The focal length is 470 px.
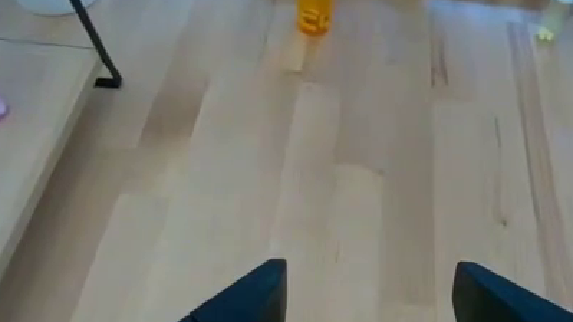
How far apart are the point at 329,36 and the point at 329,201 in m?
0.218

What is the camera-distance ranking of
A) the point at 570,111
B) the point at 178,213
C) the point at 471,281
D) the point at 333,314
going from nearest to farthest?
the point at 471,281
the point at 333,314
the point at 178,213
the point at 570,111

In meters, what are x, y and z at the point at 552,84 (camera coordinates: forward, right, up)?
(0.497, 0.295, 0.086)

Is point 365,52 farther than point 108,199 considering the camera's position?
Yes

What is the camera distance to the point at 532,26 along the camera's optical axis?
55.2cm

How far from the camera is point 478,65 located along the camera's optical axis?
514 millimetres

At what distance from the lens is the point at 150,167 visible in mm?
443

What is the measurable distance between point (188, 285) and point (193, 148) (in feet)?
0.448

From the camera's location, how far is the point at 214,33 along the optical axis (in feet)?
1.793

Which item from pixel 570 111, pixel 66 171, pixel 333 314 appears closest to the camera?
pixel 333 314

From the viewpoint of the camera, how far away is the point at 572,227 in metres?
0.395

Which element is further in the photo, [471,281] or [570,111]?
[570,111]

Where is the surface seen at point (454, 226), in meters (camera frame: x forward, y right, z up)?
(0.399, 0.150, -0.058)

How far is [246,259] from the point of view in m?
0.387

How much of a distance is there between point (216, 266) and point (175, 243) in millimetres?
41

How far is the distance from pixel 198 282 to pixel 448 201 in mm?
231

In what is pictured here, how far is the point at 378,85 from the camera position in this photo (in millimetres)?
499

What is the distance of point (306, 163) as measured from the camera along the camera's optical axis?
17.41 inches

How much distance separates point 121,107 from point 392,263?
0.307 meters

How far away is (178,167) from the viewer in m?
0.443

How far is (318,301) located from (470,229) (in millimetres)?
151

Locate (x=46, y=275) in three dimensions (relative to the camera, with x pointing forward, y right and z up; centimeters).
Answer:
(38.3, -19.2, -9.2)

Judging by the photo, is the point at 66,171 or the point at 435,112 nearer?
the point at 66,171
